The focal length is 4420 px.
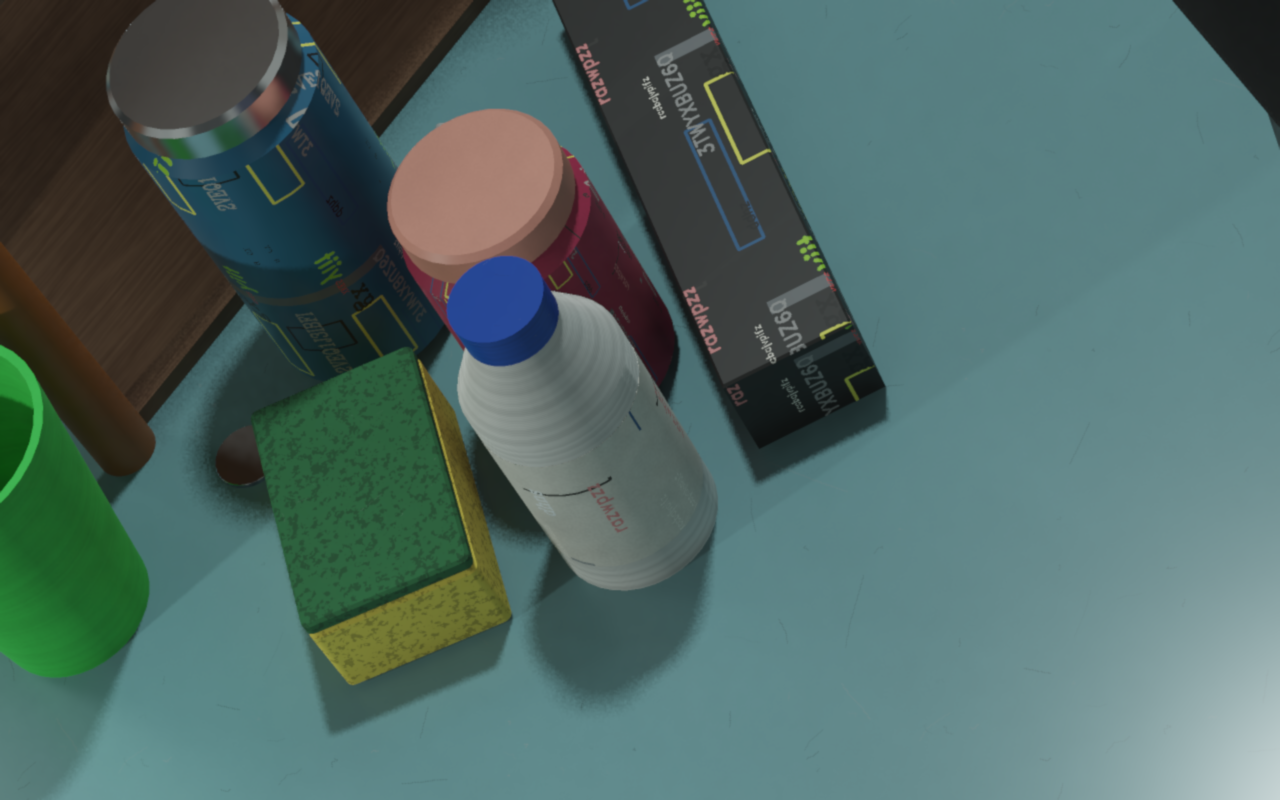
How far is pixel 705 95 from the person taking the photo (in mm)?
1410

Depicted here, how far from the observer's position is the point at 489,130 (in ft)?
4.402

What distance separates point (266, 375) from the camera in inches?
57.43

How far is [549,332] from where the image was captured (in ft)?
4.200

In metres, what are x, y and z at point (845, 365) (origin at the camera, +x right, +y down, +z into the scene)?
(0.063, -0.011, 1.357)

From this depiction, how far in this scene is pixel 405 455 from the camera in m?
1.370

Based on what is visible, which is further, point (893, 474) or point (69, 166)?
point (69, 166)

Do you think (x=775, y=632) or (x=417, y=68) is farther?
(x=417, y=68)

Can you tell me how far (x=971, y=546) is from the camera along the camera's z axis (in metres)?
1.331

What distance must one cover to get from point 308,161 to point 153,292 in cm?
15.0

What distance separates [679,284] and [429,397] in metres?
0.088

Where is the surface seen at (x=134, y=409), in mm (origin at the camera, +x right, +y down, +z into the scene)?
(-166, 3, 1449)

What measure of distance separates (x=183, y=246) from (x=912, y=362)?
0.884 feet

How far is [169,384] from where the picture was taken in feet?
4.808

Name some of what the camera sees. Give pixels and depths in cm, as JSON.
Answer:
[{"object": "bottle", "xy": [579, 427], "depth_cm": 129.3}, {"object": "jar", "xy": [272, 176], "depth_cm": 134.9}]

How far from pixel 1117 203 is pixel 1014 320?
0.051m

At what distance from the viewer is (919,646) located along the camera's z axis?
131.8 cm

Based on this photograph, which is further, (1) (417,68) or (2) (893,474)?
(1) (417,68)
